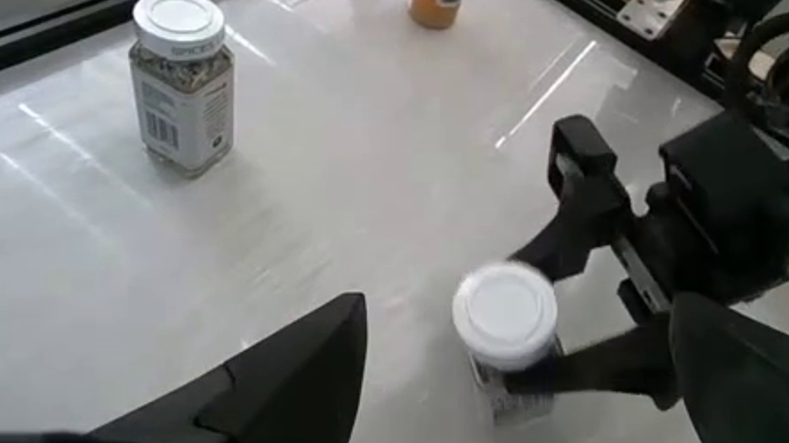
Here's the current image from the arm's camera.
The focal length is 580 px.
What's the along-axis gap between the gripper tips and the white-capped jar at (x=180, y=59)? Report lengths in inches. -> Roughly 8.6in.
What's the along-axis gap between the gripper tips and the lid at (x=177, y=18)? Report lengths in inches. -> Roughly 8.9in.
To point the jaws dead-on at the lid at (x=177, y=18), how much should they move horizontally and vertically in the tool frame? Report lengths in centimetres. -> The alignment correction needed for the lid at (x=177, y=18) in the gripper's frame is 16.8cm to the left and 5.3cm up.
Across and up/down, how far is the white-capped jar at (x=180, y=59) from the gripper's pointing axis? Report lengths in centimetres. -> The in-plane displacement from the gripper axis to the white-capped jar at (x=180, y=59) amounts to 16.6cm to the left and 3.3cm up.
